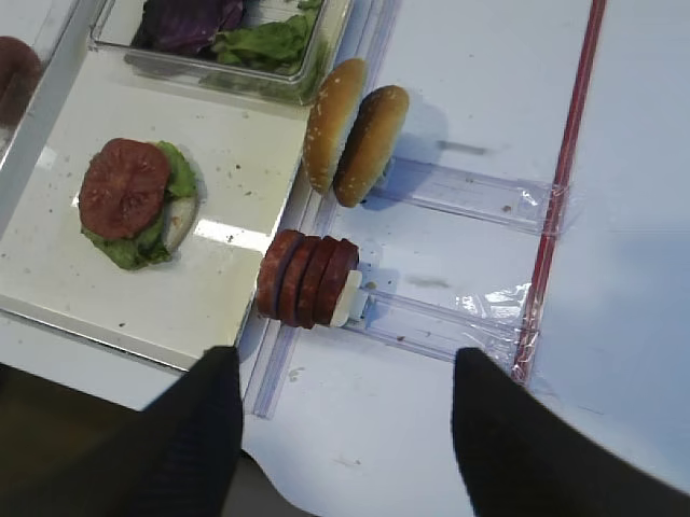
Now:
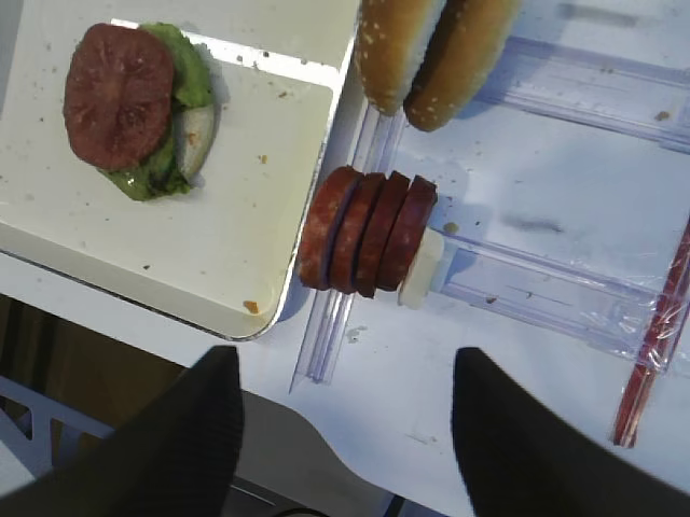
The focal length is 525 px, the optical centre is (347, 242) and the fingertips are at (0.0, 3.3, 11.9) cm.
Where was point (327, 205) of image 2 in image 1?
[279, 245]
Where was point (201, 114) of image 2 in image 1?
[185, 204]
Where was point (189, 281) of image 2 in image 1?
[158, 336]
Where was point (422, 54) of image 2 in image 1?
[343, 145]
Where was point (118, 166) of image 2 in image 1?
[115, 236]
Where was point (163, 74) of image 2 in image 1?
[160, 173]
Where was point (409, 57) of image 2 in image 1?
[335, 145]
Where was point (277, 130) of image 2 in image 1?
[242, 218]
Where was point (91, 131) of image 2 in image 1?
[99, 210]
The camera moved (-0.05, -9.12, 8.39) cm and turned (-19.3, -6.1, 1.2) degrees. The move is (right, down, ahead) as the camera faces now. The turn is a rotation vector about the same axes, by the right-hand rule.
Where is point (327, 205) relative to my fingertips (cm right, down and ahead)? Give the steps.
In image 1: (279, 245)
Lens distortion: small
Without the rotation = (279, 245) rotated by (19.3, 6.1, -1.2) degrees = (332, 63)
Parallax in y = 63 - 205 = -142 px
Pixels from centre = 63 - 242 = -179 px
Depth = (focal length * move down - pixels from centre * move ahead) / parallax = (525 * (-9.12) - (-179) * 8.39) / (-142) = (-4788 - (-1501.81)) / (-142) = -3286.19 / (-142) = 23.1 cm
Right of the camera = (x - centre x) * depth / focal length = (327 - 347) * 23.1 / 525 = -0.9 cm
Down from the camera = (y - centre y) * depth / focal length = (205 - 242) * 23.1 / 525 = -1.6 cm
Offset = (right, down, depth) - fingertips = (-0.9, -1.6, 23.1) - (0.0, 3.3, 11.9) = (-0.9, -4.9, 11.2) cm
Between the fingers? no
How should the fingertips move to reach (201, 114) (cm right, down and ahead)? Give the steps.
In image 1: (185, 204)
Lens distortion: small
Without the rotation = (185, 204) rotated by (19.3, 6.1, -1.2) degrees = (231, 21)
Parallax in y = 21 - 114 = -93 px
Pixels from centre = 21 - 242 = -221 px
Depth = (focal length * move down - pixels from centre * move ahead) / parallax = (525 * (-9.12) - (-221) * 8.39) / (-93) = (-4788 - (-1854.19)) / (-93) = -2933.81 / (-93) = 31.5 cm
Right of the camera = (x - centre x) * depth / focal length = (201 - 347) * 31.5 / 525 = -8.8 cm
Down from the camera = (y - centre y) * depth / focal length = (114 - 242) * 31.5 / 525 = -7.7 cm
Offset = (right, down, depth) - fingertips = (-8.8, -7.7, 31.5) - (0.0, 3.3, 11.9) = (-8.8, -11.0, 19.6) cm
Between the fingers? no
